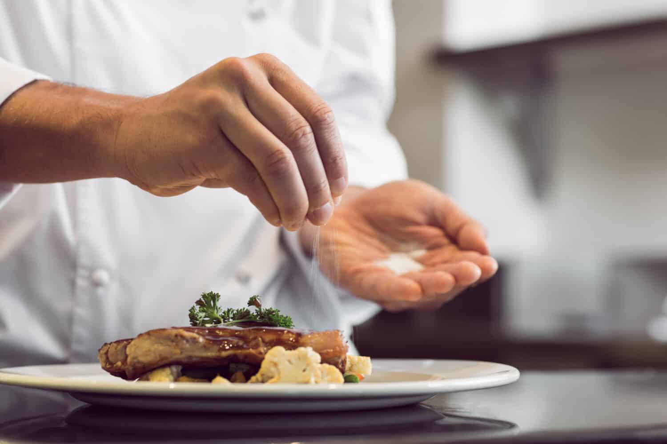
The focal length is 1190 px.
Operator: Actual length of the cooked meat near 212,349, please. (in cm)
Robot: That's around 13.6 centimetres.
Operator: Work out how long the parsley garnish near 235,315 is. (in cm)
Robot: Around 6.1 centimetres, longest side.
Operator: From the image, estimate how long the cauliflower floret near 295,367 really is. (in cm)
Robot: About 4.2 centimetres.
